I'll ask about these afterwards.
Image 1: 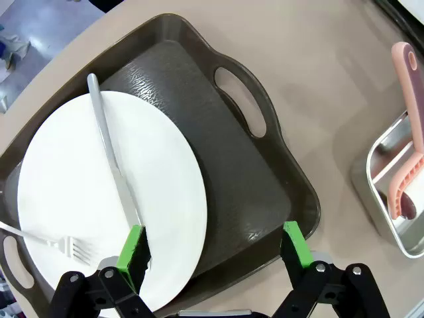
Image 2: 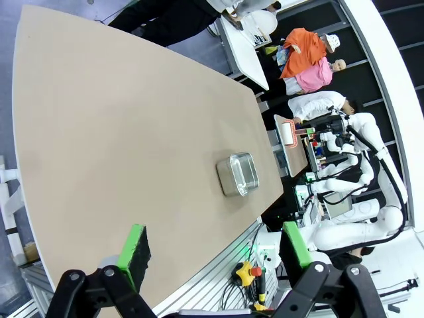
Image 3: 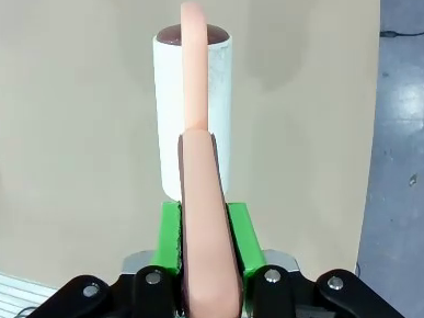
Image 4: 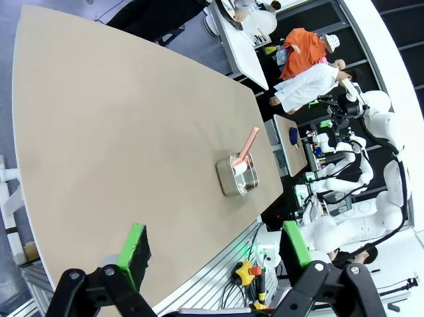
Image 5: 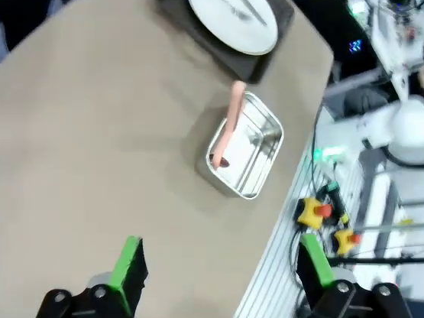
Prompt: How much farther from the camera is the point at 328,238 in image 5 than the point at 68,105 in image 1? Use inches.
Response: 25.8 inches

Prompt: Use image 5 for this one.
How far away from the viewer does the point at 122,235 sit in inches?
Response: 15.7 inches

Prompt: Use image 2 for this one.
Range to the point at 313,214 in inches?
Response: 94.4 inches

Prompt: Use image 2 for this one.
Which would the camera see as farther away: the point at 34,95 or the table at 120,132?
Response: The table at 120,132

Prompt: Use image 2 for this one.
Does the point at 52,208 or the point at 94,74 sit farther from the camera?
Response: The point at 94,74

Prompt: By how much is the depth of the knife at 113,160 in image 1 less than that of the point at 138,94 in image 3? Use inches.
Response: 5.9 inches

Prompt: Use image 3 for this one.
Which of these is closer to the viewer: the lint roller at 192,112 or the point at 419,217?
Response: The lint roller at 192,112

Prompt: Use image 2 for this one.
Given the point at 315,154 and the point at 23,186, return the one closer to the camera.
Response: The point at 23,186

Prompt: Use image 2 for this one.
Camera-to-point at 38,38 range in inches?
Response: 11.9 inches

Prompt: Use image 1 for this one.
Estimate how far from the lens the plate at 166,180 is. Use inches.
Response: 9.1 inches

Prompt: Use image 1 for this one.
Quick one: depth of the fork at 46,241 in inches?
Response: 9.5 inches

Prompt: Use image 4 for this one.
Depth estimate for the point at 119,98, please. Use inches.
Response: 17.7 inches

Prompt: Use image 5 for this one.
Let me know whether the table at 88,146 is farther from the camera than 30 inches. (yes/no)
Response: No

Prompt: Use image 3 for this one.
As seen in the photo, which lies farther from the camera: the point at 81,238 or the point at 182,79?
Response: The point at 81,238

